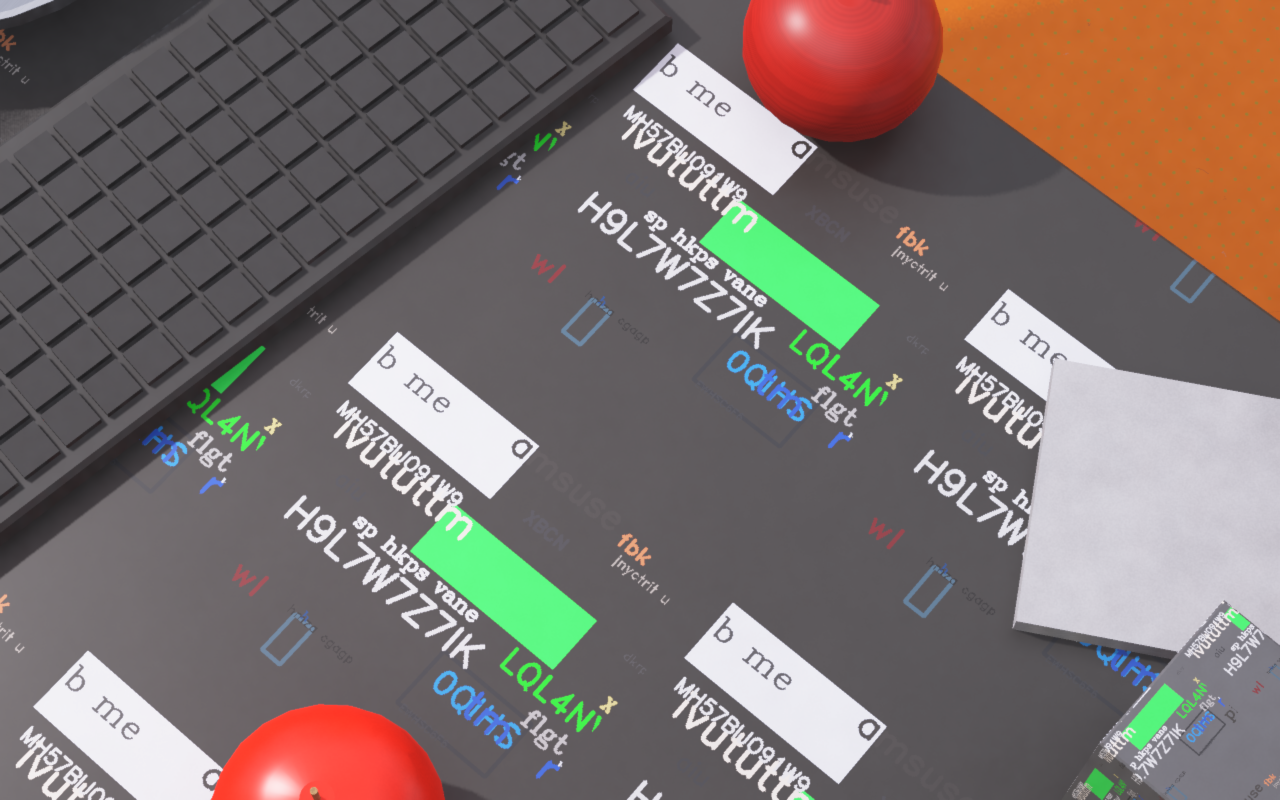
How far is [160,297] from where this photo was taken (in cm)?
98.5

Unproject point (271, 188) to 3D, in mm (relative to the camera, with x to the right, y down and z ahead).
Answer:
(-142, -81, 1003)

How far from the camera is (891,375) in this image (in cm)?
99.4

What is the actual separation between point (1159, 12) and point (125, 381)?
1350mm

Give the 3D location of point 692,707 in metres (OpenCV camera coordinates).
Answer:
(0.019, 0.111, 0.944)

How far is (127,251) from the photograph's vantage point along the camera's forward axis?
0.993 m

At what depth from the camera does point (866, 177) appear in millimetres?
1026

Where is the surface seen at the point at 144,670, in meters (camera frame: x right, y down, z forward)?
(-0.180, 0.098, 0.948)

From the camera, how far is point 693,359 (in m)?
0.996

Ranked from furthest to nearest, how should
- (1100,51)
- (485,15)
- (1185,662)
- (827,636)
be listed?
(1100,51) → (485,15) → (827,636) → (1185,662)

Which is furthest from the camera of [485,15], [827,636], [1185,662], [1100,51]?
[1100,51]

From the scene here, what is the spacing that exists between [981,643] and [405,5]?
13.32 inches

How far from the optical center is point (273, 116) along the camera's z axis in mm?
1015

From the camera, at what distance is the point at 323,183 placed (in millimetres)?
1004

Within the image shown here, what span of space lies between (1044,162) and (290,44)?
0.990 ft

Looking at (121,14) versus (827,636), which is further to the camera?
(121,14)

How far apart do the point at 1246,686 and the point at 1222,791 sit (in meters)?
0.035

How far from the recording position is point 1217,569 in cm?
95.5

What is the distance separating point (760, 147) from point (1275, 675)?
320 millimetres

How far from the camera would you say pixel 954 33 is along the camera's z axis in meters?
2.123

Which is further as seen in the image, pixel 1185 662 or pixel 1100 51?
pixel 1100 51

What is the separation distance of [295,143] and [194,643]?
0.200 meters
